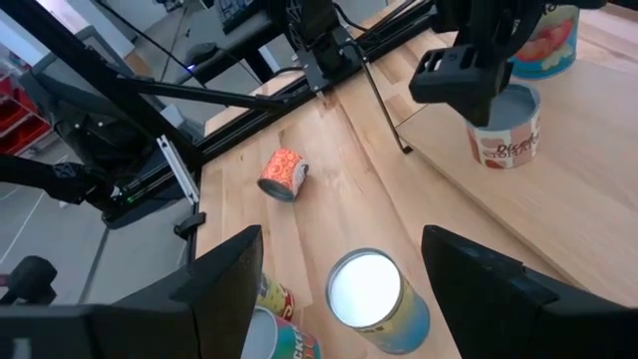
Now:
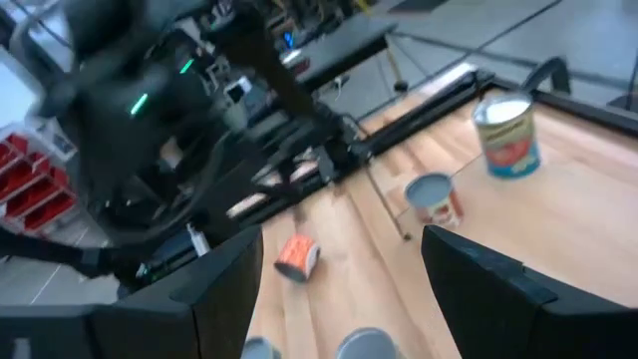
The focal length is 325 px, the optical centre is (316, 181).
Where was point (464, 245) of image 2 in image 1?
on the gripper
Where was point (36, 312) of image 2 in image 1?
on the gripper
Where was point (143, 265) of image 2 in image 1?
[117, 188]
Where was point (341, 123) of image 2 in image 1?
[334, 15]
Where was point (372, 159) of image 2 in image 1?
[368, 63]
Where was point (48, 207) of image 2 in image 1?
[20, 134]
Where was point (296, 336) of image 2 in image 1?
[283, 256]
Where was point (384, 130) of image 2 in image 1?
[382, 30]
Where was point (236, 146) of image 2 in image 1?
moved
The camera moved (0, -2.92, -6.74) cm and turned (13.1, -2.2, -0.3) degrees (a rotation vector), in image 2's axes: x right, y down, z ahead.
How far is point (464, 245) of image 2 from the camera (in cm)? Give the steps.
In image 1: it moves with the camera, so can't triangulate
Depth by eye ≈ 8.7 cm
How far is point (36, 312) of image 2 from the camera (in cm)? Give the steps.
In image 1: it moves with the camera, so can't triangulate
Depth by eye ≈ 3.5 cm
